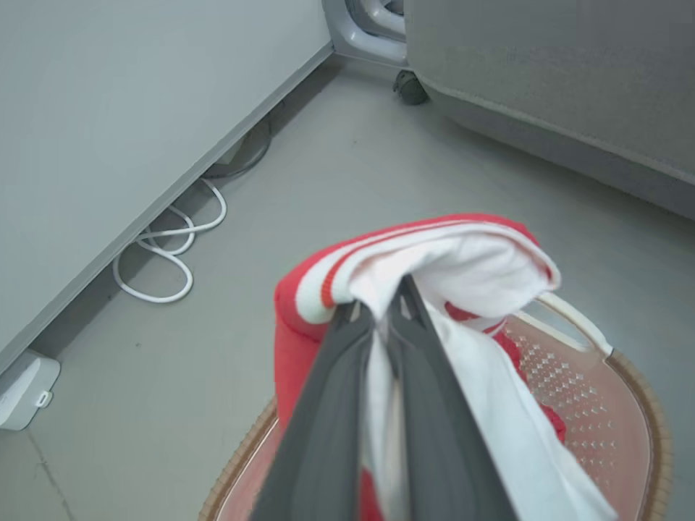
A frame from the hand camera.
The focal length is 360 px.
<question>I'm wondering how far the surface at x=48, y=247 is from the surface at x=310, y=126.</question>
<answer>roughly 40.9 cm</answer>
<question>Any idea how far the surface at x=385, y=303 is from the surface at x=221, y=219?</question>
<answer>roughly 54.2 cm</answer>
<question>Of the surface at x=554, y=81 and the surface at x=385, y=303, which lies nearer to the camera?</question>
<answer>the surface at x=385, y=303</answer>
